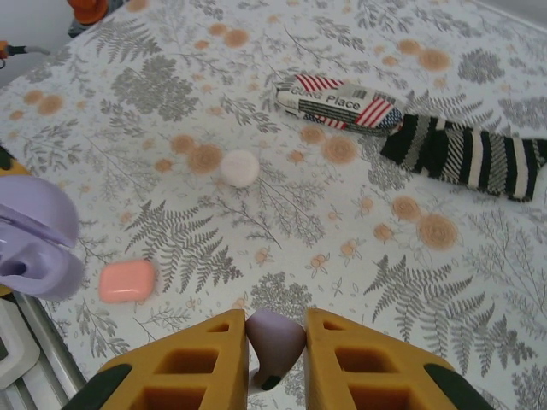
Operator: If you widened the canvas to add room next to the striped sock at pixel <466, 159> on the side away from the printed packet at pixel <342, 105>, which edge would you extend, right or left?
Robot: Right.
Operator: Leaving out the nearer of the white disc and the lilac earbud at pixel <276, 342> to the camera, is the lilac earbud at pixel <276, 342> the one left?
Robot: No.
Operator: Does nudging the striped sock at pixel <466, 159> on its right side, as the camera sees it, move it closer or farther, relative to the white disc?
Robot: Closer.
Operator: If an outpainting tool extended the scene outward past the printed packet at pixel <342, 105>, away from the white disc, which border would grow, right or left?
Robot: Right.
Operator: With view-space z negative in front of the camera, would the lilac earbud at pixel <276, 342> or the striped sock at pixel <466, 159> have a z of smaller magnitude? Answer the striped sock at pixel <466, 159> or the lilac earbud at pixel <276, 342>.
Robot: The lilac earbud.
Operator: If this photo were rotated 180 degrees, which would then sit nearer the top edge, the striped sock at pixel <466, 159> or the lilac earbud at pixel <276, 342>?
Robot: The lilac earbud.
